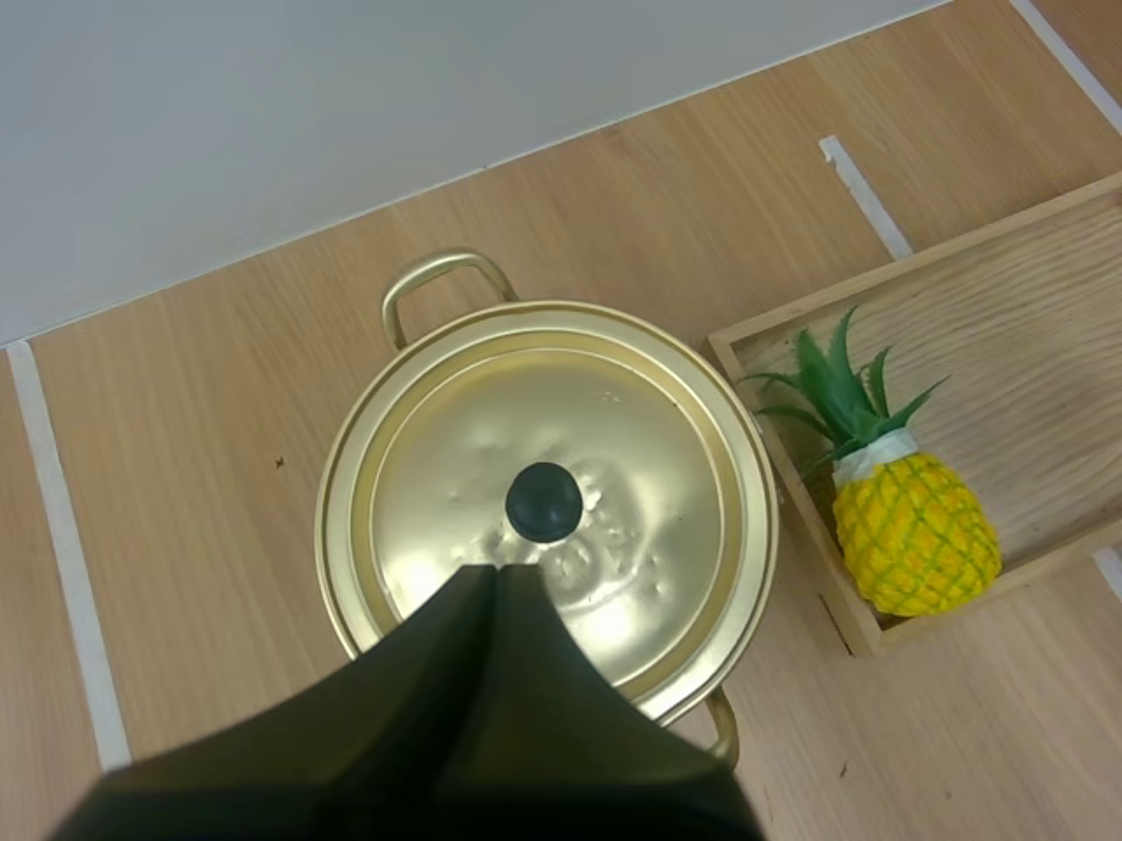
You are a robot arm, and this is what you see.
### Is the pixel column number of the pineapple higher than that of the image's centre column?
yes

### If the black knob and the pineapple were packed in a box in reverse order from how the photo shows them, which side would the black knob be on, right or left?
right

